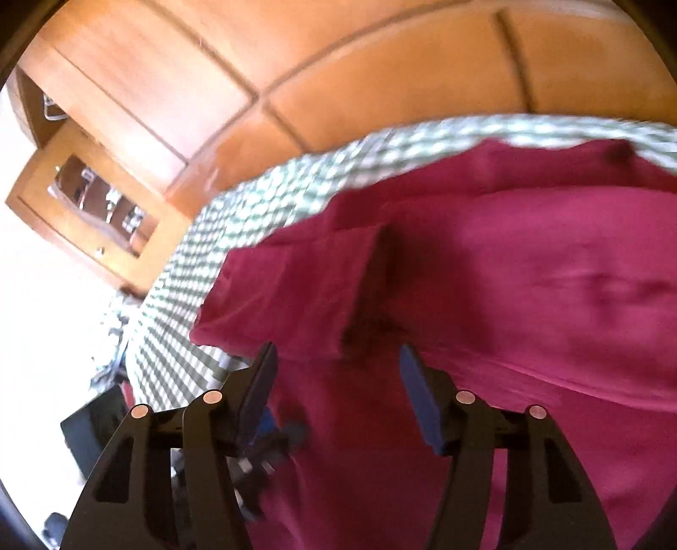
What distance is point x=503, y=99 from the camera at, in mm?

209 mm

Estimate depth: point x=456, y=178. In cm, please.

19.9 cm

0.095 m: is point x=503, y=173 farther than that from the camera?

yes

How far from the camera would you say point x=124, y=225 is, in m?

1.716 m

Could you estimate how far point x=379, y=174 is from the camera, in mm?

265 mm

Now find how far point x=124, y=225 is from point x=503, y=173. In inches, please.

102.7 in

